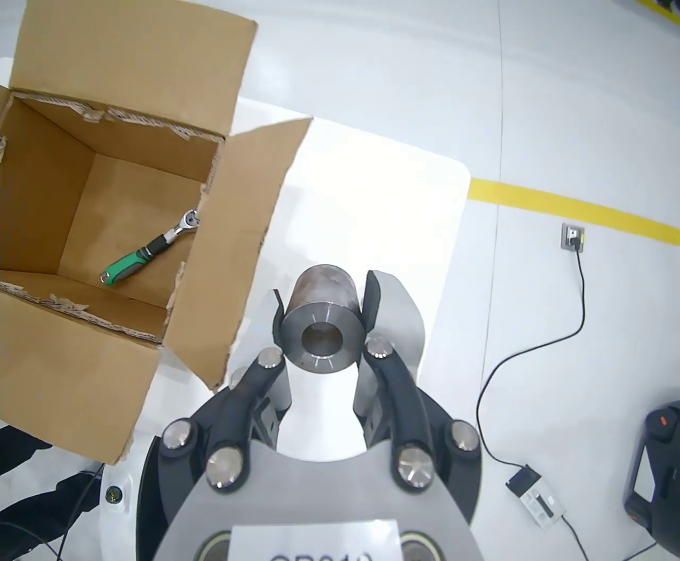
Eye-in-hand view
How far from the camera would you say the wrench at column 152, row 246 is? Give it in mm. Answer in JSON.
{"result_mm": 399}

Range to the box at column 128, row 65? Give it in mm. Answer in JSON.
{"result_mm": 266}

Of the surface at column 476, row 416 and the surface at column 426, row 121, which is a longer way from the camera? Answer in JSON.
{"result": "surface at column 426, row 121"}

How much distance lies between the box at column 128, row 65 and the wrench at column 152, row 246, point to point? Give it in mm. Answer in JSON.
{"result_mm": 239}

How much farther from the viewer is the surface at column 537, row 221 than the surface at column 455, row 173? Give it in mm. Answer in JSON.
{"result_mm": 614}

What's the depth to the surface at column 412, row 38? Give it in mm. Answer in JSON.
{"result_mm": 1154}

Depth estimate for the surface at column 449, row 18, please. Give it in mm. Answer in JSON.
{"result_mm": 1174}

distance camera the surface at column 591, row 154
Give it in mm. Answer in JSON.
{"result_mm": 1167}

